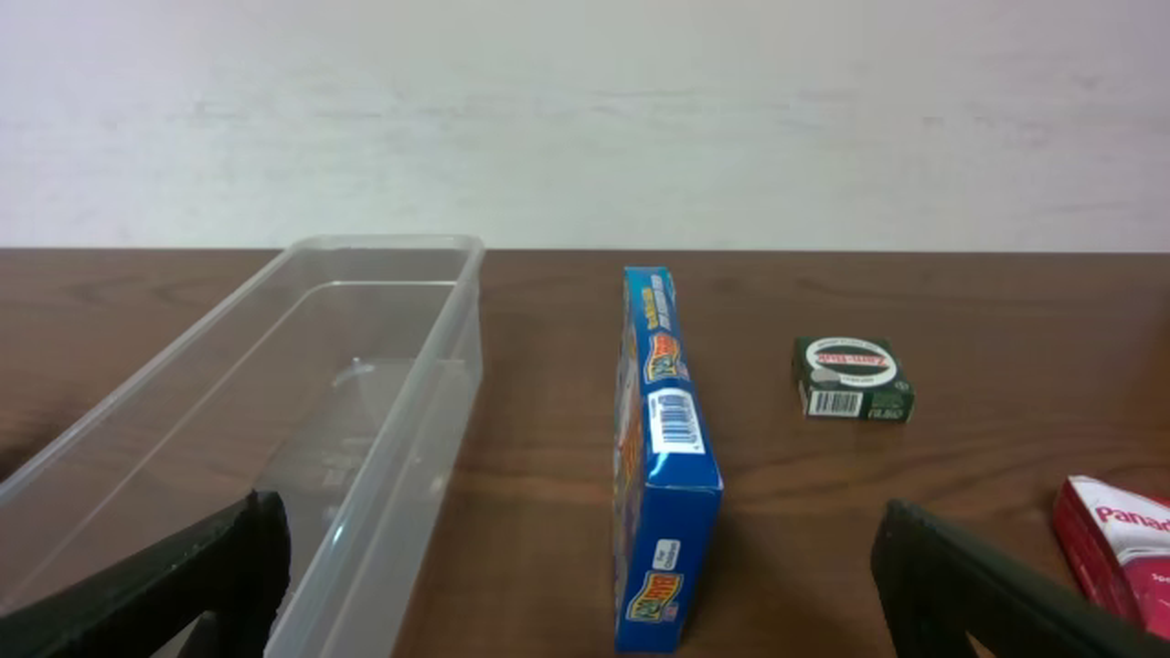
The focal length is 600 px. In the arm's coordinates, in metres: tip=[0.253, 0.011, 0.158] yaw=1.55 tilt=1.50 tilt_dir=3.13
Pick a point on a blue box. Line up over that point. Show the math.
Blue box: pixel (668, 483)
Where the gripper would land: below the picture
Gap right in the picture ≈ 0.025 m
Gap up in the picture ≈ 0.085 m
Picture right, in the arm's axes = (cos(yaw), sin(yaw)) = (cos(1.55), sin(1.55)) = (0.021, 1.000)
Picture up, in the arm's axes = (-sin(yaw), cos(yaw)) = (-1.000, 0.021)
Move = gap right · picture right + gap up · picture up = 0.025 · (0.021, 1.000) + 0.085 · (-1.000, 0.021) = (-0.084, 0.027) m
Goal = tip + move = (0.253, 0.011) + (-0.084, 0.027) = (0.169, 0.038) m
Distance to move = √((-0.084)² + 0.027²) = 0.088 m
Lined up to begin with (within 0.02 m)? 0.088 ≥ 0.02, so no
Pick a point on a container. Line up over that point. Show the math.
Container: pixel (302, 401)
Where the gripper would land: below the picture
Gap right in the picture ≈ -0.196 m
Gap up in the picture ≈ 0.254 m
Picture right, in the arm's axes = (cos(yaw), sin(yaw)) = (cos(1.55), sin(1.55)) = (0.021, 1.000)
Picture up, in the arm's axes = (-sin(yaw), cos(yaw)) = (-1.000, 0.021)
Move = gap right · picture right + gap up · picture up = -0.196 · (0.021, 1.000) + 0.254 · (-1.000, 0.021) = (-0.258, -0.191) m
Goal = tip + move = (0.253, 0.011) + (-0.258, -0.191) = (-0.005, -0.180) m
Distance to move = √((-0.258)² + (-0.191)²) = 0.321 m
Lined up to begin with (within 0.02 m)? 0.321 ≥ 0.02, so no
